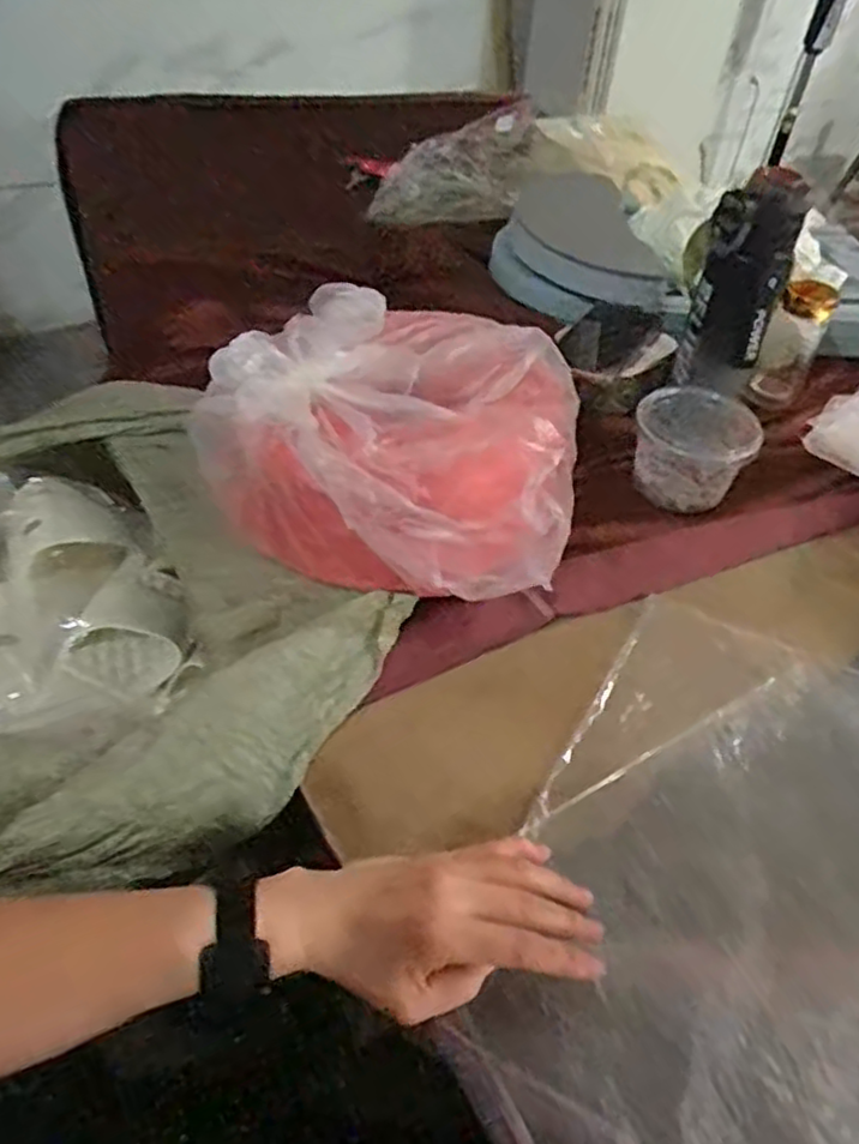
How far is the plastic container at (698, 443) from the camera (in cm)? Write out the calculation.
Edges: (635, 443), (763, 443)
Real size ≈ 12.5 cm
Size in pixels = 763 - 635 = 128 px
Focal length ≈ 780 px
Depth = focal length · real size / size in pixels = 780 · 12.5 / 128 = 76.2 cm
